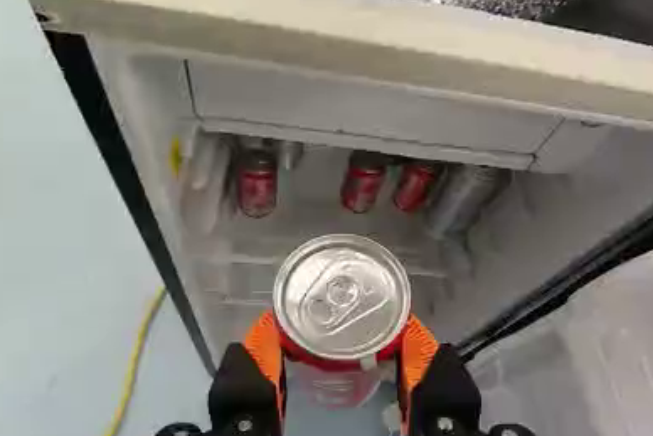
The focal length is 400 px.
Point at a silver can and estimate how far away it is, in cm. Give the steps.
Location: (344, 295)
Edge pixels: (341, 234), (341, 369)
Apparent size = 369 − 234 = 135 px
Physical size ≈ 6.2 cm
Depth = focal length × physical size ÷ apparent size = 400 × 6.2 ÷ 135 = 18.4 cm
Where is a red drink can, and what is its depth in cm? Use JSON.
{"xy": [256, 165], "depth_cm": 54.8}
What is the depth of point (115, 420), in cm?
78.8
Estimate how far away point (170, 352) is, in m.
0.869
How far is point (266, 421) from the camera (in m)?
0.133
